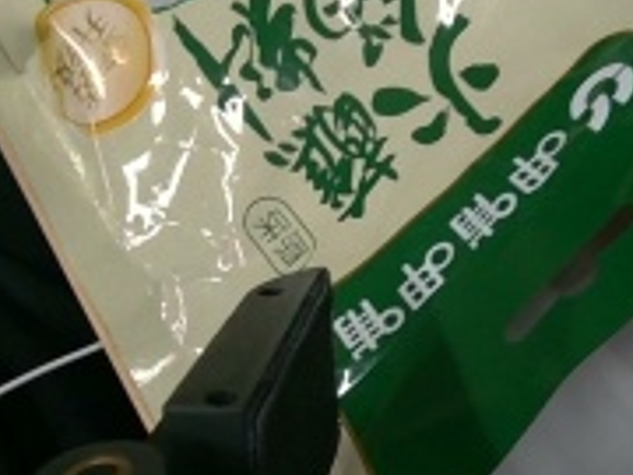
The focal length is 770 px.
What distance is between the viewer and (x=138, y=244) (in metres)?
0.153

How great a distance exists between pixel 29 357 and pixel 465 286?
0.590 ft

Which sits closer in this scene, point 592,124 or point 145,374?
point 592,124

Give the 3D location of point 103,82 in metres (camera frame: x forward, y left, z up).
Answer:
(0.161, 0.040, 0.030)

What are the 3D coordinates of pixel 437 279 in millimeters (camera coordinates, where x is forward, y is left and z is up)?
(117, -19, -7)

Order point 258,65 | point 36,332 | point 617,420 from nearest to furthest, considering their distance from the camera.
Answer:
point 617,420
point 258,65
point 36,332

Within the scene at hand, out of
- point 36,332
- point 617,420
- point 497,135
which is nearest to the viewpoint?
point 617,420

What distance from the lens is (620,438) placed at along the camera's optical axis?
10.8 centimetres

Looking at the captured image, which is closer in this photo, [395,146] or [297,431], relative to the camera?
[297,431]

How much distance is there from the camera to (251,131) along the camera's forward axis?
147mm

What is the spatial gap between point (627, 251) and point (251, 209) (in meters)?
0.068

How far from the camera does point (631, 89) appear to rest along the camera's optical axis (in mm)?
109

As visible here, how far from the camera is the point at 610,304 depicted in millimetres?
107

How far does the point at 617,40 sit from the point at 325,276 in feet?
0.198

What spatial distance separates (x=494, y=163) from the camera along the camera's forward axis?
12.2 cm

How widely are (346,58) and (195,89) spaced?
30mm

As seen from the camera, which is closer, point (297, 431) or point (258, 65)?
point (297, 431)

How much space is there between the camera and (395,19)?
0.145 metres

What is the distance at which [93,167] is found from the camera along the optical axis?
161 millimetres

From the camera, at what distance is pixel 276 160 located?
14.4 cm

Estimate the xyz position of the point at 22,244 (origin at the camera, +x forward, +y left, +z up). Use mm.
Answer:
(292, 100, -3)

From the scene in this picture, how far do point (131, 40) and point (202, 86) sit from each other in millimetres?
19
